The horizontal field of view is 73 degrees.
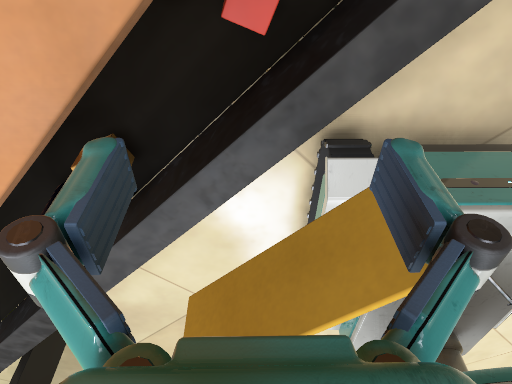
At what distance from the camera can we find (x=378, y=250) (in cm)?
19.8

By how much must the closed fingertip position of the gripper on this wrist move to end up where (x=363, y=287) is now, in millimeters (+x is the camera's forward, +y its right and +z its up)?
(57, 61, -65)

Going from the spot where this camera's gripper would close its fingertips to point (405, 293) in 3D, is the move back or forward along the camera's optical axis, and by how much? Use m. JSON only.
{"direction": "forward", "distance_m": 0.039}

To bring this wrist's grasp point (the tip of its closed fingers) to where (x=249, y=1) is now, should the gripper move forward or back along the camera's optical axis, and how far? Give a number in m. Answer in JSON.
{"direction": "forward", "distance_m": 0.207}

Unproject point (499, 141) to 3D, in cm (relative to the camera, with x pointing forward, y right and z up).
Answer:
(67.0, 47.6, 9.9)

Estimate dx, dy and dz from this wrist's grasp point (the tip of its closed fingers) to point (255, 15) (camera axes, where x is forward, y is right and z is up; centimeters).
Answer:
(21.6, 0.0, 17.0)

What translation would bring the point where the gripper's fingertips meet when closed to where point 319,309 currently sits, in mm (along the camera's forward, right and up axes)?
(70, 39, -82)

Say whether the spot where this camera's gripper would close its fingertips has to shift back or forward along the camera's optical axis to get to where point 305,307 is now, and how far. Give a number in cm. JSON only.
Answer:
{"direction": "forward", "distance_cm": 7.9}

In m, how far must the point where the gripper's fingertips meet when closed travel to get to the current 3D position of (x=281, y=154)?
0.278

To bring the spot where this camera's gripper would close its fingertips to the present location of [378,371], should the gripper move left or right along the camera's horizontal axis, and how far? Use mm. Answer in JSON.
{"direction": "right", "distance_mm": 20}

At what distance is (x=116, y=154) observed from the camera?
0.395 feet

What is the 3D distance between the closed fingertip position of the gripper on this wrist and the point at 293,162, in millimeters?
568

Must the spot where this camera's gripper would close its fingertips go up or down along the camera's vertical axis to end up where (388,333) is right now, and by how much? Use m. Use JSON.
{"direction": "down", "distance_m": 0.045}

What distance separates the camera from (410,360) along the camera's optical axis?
6.7 centimetres

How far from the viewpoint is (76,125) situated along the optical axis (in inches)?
19.40

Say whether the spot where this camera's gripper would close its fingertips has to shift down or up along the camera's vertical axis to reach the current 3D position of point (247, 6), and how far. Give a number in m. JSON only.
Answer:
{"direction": "up", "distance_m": 0.176}

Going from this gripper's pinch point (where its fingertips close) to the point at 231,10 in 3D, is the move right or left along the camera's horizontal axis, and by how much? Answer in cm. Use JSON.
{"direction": "left", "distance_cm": 2.4}

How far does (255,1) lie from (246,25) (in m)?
0.024

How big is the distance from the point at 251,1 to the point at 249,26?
0.93 inches

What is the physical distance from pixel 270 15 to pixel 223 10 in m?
0.048
